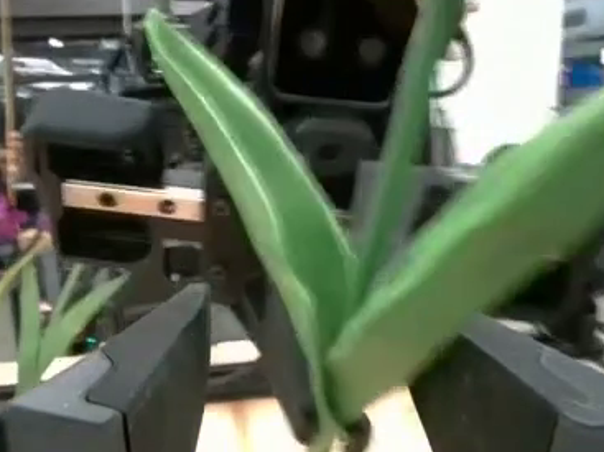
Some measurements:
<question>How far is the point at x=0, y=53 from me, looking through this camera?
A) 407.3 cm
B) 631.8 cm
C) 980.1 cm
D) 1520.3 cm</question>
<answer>A</answer>
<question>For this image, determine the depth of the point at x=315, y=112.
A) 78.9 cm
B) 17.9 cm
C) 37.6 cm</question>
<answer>B</answer>
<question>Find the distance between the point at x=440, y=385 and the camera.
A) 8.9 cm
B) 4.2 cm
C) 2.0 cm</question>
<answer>A</answer>
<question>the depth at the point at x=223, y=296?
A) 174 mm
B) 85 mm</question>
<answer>A</answer>
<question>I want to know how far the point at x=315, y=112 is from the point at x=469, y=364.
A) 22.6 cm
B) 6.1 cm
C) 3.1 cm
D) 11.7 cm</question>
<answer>D</answer>
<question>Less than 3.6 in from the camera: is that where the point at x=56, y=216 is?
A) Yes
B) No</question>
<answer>B</answer>
